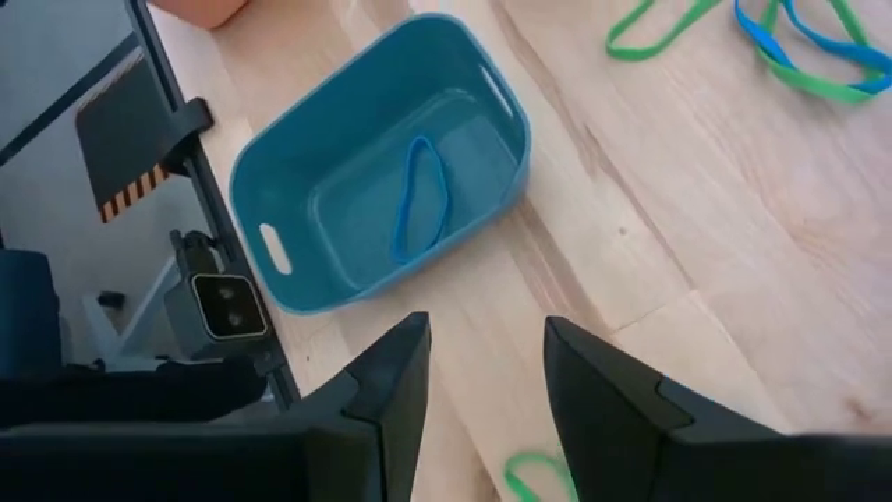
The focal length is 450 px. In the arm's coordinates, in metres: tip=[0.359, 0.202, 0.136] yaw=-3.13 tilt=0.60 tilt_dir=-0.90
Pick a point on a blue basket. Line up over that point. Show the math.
Blue basket: at (300, 140)
Spot straight below the gripper: (570, 313)
Gap right in the picture ≈ -0.141 m
Gap up in the picture ≈ 0.098 m
Picture right, in the arm's axes = (cos(yaw), sin(yaw)) = (cos(-3.13), sin(-3.13)) = (-1.000, -0.012)
Picture up, in the arm's axes = (-sin(yaw), cos(yaw)) = (0.012, -1.000)
Move = gap right × picture right + gap up × picture up = -0.141 × (-1.000, -0.012) + 0.098 × (0.012, -1.000) = (0.142, -0.096) m
Target = tip + move = (0.359, 0.202) + (0.142, -0.096) = (0.501, 0.106) m
Distance to move = √(0.142² + (-0.096)²) = 0.171 m
Already lined up (within 0.02 m)? 0.171 ≥ 0.02, so no
